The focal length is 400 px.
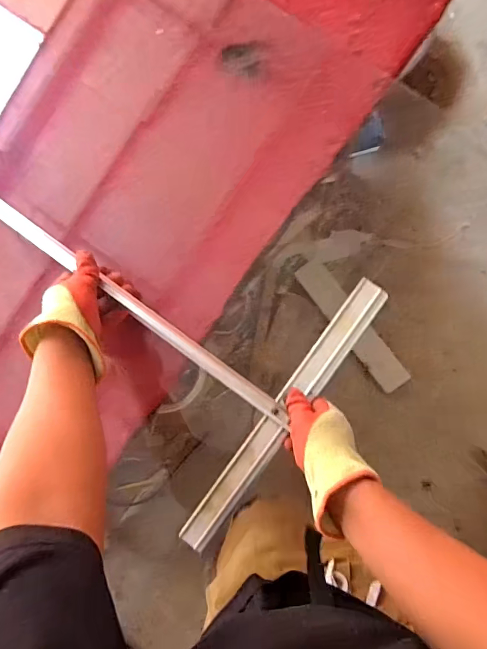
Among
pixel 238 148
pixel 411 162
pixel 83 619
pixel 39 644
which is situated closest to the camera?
pixel 39 644

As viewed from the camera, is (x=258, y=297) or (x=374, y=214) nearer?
(x=258, y=297)

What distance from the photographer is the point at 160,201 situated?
266.9 centimetres

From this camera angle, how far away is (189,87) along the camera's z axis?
242.8 centimetres

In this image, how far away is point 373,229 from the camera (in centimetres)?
155.0

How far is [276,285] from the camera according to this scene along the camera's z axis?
4.647 feet

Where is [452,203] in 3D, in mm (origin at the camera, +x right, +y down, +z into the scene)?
(744, -418, 1484)

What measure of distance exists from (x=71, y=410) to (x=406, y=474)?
4.093ft

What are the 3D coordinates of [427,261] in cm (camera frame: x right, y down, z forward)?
(63.7, -20.8, 142.7)

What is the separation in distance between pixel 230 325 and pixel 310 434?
893 mm

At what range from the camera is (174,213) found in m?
2.669

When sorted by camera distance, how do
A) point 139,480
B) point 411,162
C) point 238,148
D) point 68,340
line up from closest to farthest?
point 68,340 → point 139,480 → point 411,162 → point 238,148

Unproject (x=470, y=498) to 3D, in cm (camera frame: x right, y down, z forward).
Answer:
(76.6, 59.8, 130.4)

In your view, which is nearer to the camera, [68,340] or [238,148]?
[68,340]

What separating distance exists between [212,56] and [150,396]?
2.214m

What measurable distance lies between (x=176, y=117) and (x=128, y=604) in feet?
8.292

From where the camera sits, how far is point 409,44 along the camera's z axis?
67.9 cm

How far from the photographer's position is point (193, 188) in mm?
2596

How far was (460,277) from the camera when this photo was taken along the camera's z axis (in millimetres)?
1447

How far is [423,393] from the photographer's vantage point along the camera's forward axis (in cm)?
138.1

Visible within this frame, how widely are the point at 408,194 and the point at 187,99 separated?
155.3 centimetres

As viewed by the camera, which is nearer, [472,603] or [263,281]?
[472,603]

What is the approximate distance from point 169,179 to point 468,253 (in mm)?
1839
